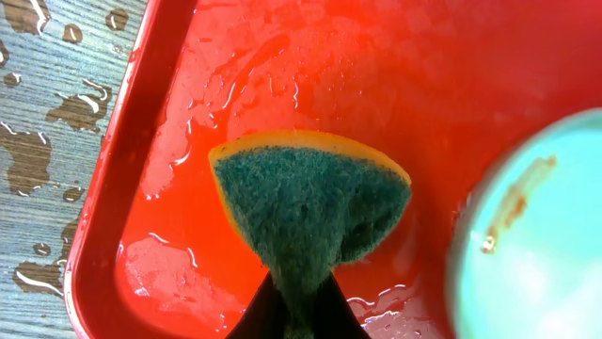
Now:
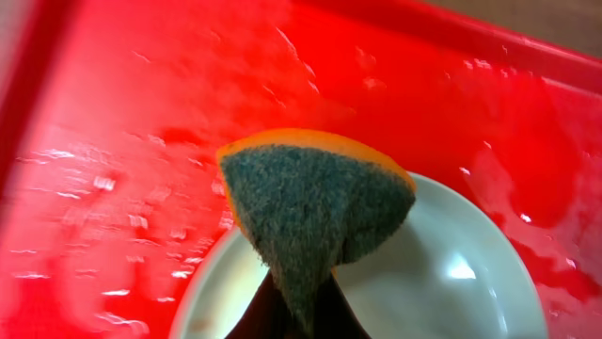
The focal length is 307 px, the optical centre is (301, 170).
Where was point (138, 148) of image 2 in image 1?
[304, 13]
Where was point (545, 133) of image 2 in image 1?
out of view
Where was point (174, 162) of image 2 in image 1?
[337, 36]
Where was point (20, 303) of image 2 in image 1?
[190, 150]
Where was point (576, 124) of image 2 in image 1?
out of view
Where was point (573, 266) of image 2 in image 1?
out of view
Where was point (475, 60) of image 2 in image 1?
out of view
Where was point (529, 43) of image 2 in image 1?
out of view
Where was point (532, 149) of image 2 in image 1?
out of view
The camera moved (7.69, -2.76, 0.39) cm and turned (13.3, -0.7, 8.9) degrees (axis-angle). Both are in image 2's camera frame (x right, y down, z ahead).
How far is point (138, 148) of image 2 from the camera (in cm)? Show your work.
Match in image 1: (304, 13)
Lens distortion: small
With the camera's turn undone = (304, 13) rotated by (-13.3, 0.7, -8.9) degrees = (290, 95)
Disparity in x = 290 - 138 = 152 px
Pixels from centre = 290 - 301 = -11 px
Depth = (focal length · move right - pixels from centre · move ahead) / disparity = (307 · 7.69 - (-11) · 0.39) / 152 = (2360.83 - (-4.29)) / 152 = 2365.12 / 152 = 15.6 cm
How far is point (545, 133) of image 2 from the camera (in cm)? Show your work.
Match in image 1: out of view, so can't triangulate
Depth ≈ 20.3 cm
